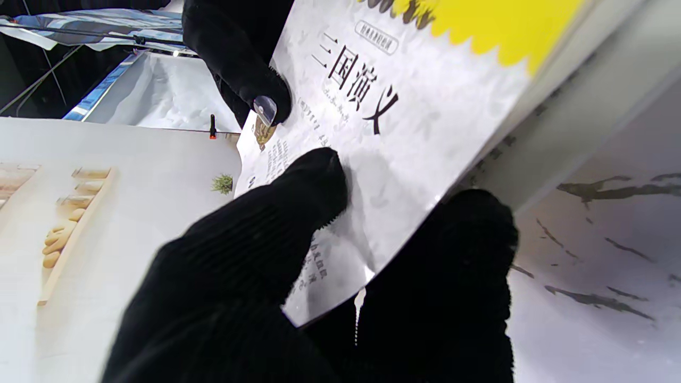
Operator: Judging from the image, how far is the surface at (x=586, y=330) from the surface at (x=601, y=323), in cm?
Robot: 0.6
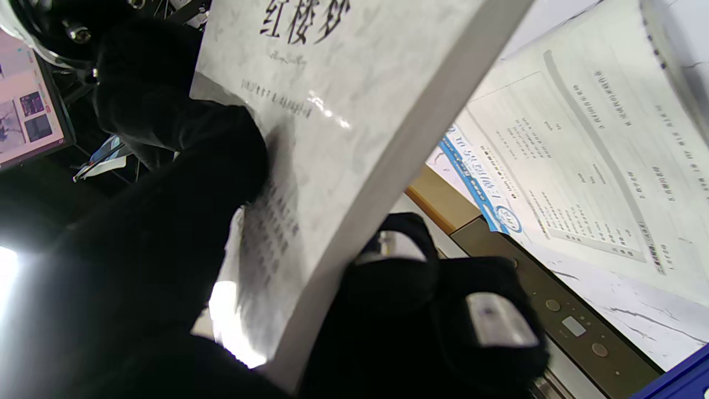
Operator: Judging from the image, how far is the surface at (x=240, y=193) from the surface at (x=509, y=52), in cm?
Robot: 24.1
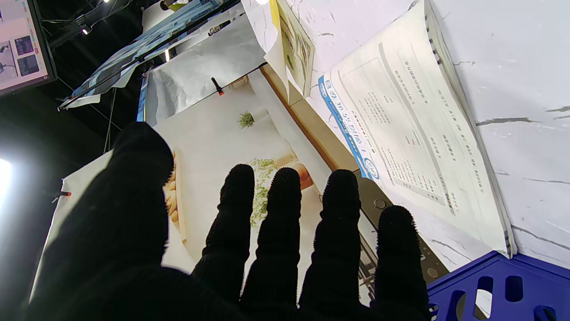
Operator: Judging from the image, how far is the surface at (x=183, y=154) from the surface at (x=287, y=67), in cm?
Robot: 62.9
